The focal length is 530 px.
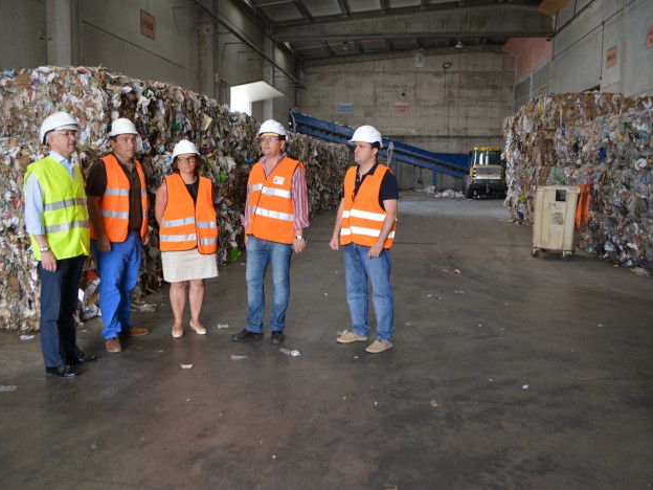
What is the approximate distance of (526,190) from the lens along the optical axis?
13.3 m

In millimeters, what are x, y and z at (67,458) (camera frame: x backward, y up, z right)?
(-2711, -1082, -1316)

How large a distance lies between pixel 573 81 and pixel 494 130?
10.0m

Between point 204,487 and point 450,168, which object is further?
point 450,168

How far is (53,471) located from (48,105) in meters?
4.30

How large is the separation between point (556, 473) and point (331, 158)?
631 inches

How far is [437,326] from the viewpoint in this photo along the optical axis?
507 centimetres

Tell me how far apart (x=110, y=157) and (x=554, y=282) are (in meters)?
5.62

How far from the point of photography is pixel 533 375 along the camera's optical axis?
151 inches

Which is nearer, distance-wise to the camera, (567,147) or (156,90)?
(156,90)

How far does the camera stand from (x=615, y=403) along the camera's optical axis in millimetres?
3371

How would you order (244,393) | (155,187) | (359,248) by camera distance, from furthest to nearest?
(155,187) > (359,248) > (244,393)

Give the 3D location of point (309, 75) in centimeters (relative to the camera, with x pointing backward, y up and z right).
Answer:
(-3145, 997, -102)

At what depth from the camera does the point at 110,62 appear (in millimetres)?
13039

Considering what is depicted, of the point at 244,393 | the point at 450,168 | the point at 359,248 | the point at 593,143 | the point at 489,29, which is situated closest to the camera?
the point at 244,393

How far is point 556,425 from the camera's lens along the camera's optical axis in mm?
3078

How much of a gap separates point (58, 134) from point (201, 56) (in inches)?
627

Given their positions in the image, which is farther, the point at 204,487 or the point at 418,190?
the point at 418,190

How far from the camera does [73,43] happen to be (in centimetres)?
1123

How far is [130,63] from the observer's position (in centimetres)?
1399

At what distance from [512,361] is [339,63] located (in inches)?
1158

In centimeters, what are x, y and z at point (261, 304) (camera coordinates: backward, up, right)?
(-457, -51, -56)

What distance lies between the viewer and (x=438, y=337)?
4719 millimetres
